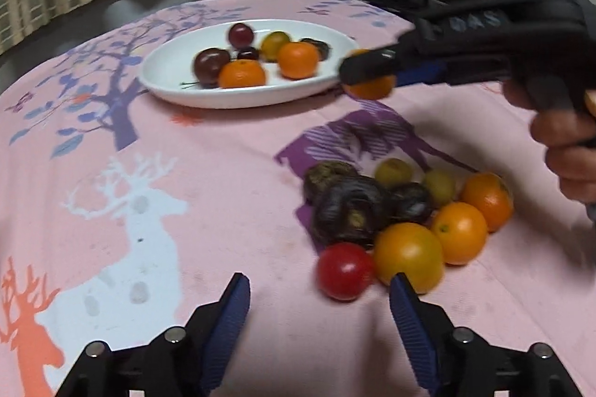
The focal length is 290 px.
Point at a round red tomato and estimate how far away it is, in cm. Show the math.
Location: (345, 270)
Edges: (323, 291), (364, 250)
Span in pixels = √((364 − 323)² + (291 − 250)²) = 58 px
Actual span ≈ 2.9 cm
Distance = focal length × actual span ÷ span in pixels = 290 × 2.9 ÷ 58 = 14.5 cm
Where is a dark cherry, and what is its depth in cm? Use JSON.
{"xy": [210, 61], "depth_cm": 24.2}
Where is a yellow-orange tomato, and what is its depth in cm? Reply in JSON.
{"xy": [459, 226], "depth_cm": 14.7}
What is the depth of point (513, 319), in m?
0.139
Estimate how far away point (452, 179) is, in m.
0.187
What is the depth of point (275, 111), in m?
0.248
